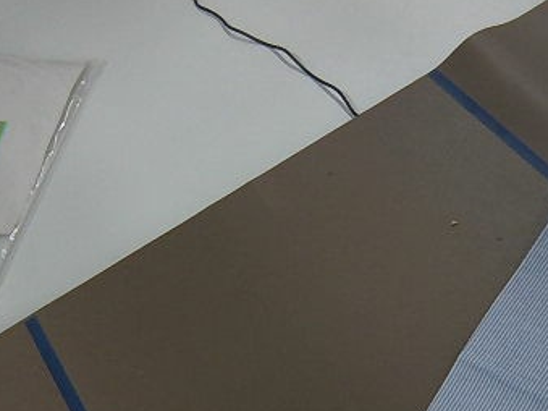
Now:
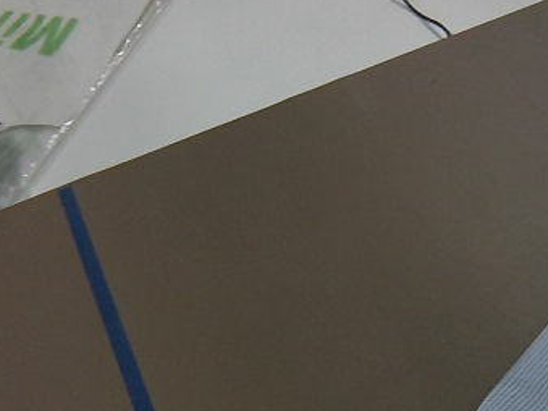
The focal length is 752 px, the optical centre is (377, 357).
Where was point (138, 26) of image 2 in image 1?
[62, 122]
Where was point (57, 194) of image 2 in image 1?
[25, 327]
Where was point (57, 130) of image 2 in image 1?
[7, 238]
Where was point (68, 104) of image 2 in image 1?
[13, 210]
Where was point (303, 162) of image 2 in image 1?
[227, 267]
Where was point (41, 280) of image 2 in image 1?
[26, 406]
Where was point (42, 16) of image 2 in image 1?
out of view
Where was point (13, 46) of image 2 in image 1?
out of view
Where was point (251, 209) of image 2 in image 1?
[190, 317]
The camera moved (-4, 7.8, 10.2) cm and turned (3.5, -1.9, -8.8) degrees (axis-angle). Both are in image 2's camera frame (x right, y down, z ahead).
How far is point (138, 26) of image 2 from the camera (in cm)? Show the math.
Match in image 1: (62, 122)
Lens distortion: small
Corrected for the turn = (62, 122) rotated by (-3.5, 1.9, 8.8) degrees = (131, 132)
Disparity in y = 132 - 26 = 106 px
Pixels from centre = 132 - 357 = -225 px
Depth = (focal length * move down - pixels from centre * move ahead) / disparity = (752 * 7.8 - (-225) * 10.2) / 106 = (5865.6 - (-2295)) / 106 = 8160.6 / 106 = 77.0 cm
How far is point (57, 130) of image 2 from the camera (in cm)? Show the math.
Match in image 1: (7, 238)
Lens distortion: small
Corrected for the turn = (7, 238) rotated by (-3.5, 1.9, 8.8) degrees = (59, 234)
Disparity in y = 234 - 130 = 104 px
Pixels from centre = 234 - 357 = -123 px
Depth = (focal length * move down - pixels from centre * move ahead) / disparity = (752 * 7.8 - (-123) * 10.2) / 104 = (5865.6 - (-1254.6)) / 104 = 7120.2 / 104 = 68.5 cm
